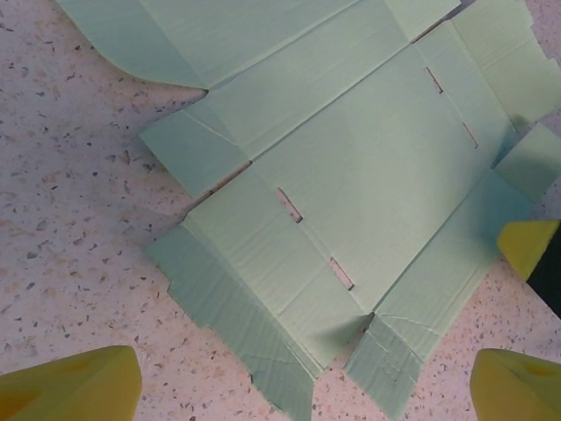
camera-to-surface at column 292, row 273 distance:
20 centimeters.
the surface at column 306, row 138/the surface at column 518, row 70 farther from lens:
The surface at column 518, row 70.
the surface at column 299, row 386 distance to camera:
18 centimeters.
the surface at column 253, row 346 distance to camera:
18 centimeters.
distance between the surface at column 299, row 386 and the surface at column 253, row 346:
3 centimeters.
